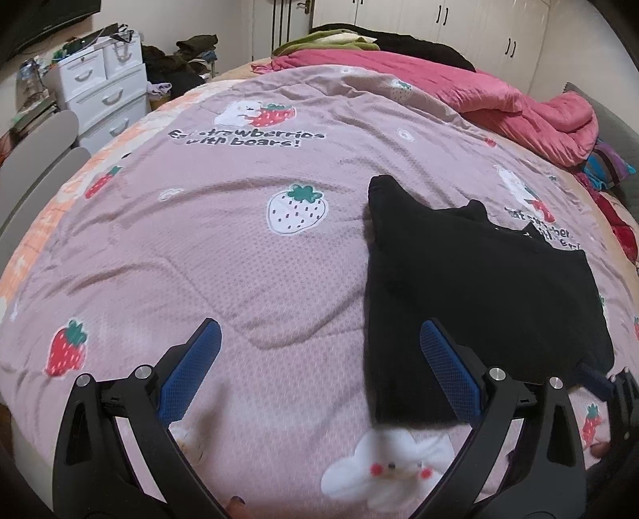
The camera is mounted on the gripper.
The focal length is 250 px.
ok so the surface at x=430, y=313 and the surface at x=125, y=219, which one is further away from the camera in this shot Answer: surface at x=125, y=219
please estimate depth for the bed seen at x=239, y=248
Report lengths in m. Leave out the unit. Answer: 0.210
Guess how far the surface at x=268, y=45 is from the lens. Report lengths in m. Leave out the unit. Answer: 2.160
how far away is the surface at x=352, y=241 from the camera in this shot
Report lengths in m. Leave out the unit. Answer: 0.228
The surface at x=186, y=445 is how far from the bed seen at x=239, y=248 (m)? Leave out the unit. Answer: 0.168
